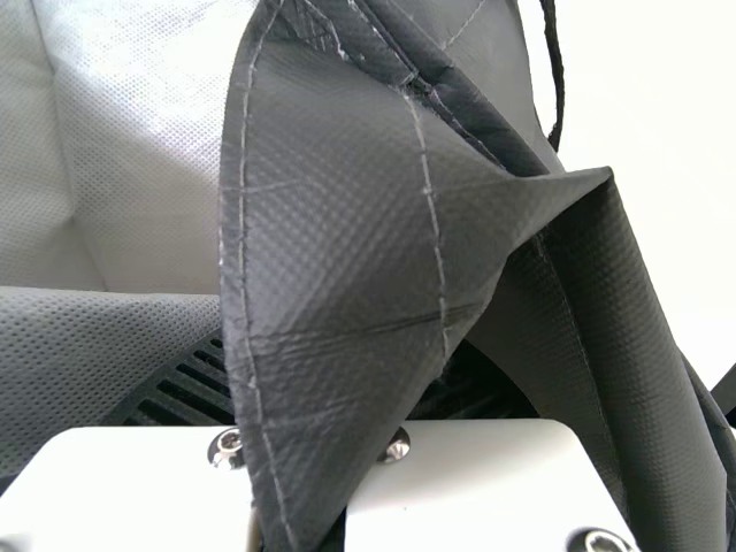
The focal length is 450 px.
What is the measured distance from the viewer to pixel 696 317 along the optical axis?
0.294 meters

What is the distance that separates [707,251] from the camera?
0.266 m

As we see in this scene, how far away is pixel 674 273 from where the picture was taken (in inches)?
11.35

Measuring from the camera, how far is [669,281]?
293 mm

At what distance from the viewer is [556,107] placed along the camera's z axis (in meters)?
0.286

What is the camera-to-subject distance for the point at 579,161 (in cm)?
29.2

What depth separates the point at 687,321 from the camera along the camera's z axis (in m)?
0.301
